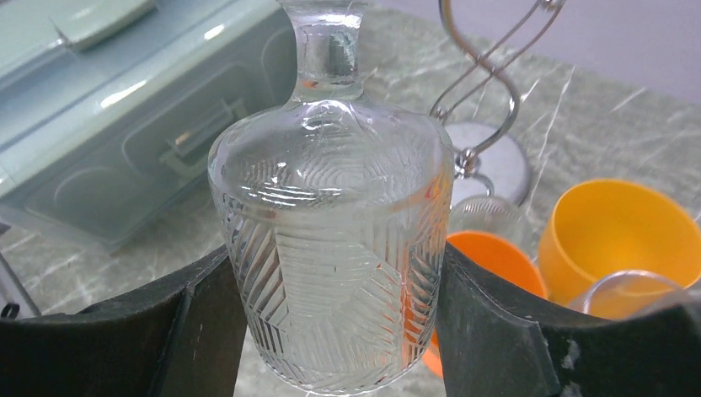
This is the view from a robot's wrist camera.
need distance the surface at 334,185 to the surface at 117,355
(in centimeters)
4.9 centimeters

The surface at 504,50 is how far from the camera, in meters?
0.560 meters

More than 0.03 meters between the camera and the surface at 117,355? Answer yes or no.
yes

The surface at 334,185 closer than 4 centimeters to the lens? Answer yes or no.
no

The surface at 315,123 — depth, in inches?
3.5 inches

